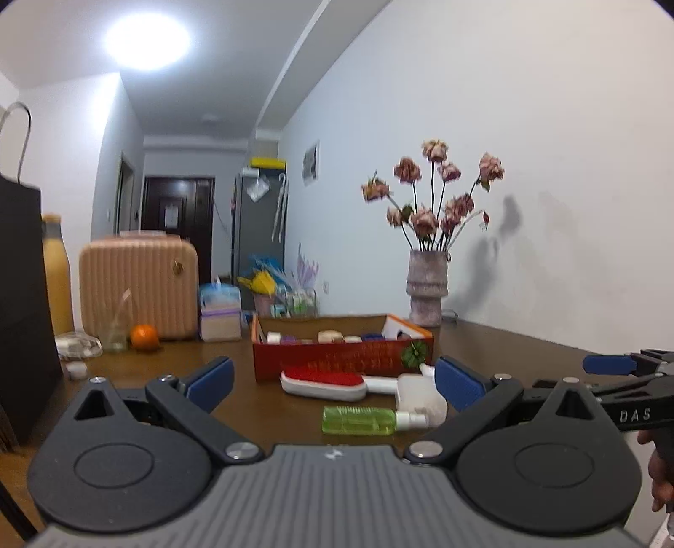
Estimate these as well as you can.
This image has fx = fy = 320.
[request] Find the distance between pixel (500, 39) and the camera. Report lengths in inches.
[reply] Somewhere near 30in.
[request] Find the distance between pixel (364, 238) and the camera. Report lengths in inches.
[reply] Somewhere near 71in.
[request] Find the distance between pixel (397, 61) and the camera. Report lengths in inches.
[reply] Somewhere near 55in.
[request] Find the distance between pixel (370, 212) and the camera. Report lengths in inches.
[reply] Somewhere near 68in.
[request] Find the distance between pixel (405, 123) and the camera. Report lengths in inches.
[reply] Somewhere near 55in.
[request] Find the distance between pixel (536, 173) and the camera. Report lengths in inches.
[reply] Somewhere near 30in.
